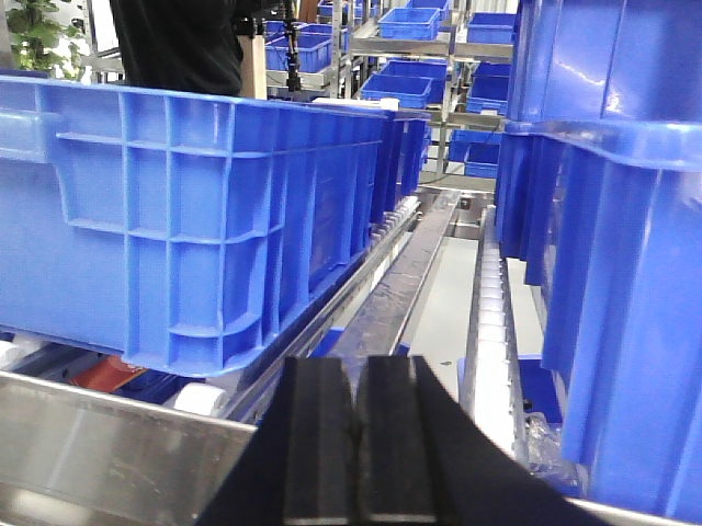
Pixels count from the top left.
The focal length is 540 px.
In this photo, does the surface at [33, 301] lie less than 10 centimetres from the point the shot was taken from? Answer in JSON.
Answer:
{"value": false}
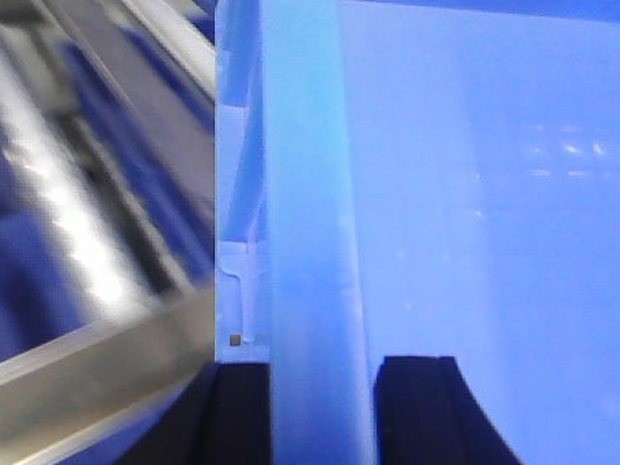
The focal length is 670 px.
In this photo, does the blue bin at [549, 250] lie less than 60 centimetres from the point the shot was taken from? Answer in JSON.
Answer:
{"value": true}
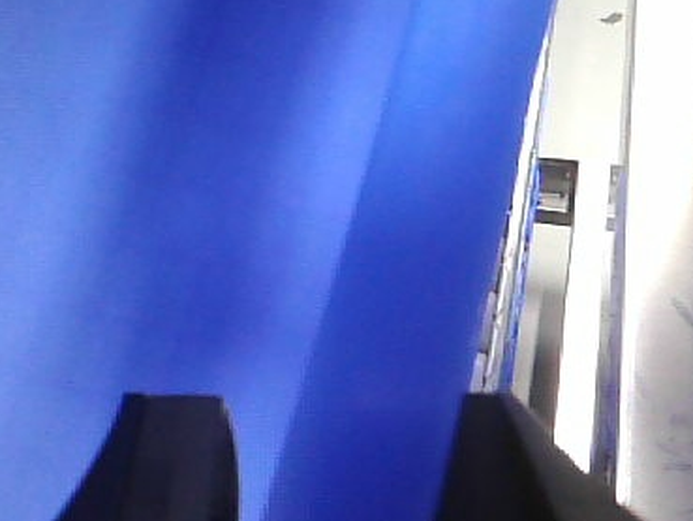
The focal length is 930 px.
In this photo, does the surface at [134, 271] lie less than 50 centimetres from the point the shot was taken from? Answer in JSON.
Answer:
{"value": true}
